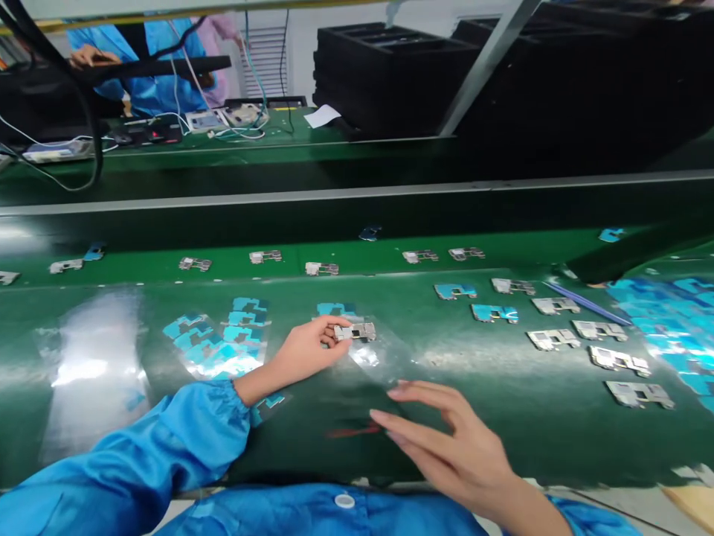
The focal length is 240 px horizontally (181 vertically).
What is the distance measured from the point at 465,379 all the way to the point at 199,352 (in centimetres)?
41.9

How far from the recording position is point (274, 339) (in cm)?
37.4

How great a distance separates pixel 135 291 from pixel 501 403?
2.143ft

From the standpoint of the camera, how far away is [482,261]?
0.599 meters

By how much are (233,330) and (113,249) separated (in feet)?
2.107

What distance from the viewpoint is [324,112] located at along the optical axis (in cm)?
86.9

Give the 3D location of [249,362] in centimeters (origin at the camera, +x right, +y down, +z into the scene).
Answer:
(-16.8, 20.2, 34.4)

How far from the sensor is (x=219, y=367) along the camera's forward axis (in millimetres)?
326

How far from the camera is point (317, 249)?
524 millimetres

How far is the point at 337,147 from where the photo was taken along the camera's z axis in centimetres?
84.0

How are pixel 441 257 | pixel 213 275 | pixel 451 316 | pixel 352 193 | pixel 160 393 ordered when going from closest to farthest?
pixel 160 393 → pixel 213 275 → pixel 451 316 → pixel 441 257 → pixel 352 193

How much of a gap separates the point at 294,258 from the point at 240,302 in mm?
165

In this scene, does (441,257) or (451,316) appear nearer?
(451,316)

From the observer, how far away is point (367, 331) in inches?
15.54

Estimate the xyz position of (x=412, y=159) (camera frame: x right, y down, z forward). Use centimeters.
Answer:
(18.0, -51.2, 96.6)

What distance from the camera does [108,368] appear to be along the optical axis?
27.7cm

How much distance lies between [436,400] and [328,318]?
17.1cm

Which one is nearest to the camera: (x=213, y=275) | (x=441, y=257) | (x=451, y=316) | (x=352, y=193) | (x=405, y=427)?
(x=405, y=427)

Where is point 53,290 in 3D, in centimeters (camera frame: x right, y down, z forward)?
(-60.6, 5.9, 32.0)

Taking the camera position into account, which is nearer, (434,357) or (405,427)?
(405,427)

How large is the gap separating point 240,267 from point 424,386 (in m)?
0.392

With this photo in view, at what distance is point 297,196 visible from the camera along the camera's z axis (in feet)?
2.453

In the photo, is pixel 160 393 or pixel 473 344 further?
pixel 473 344
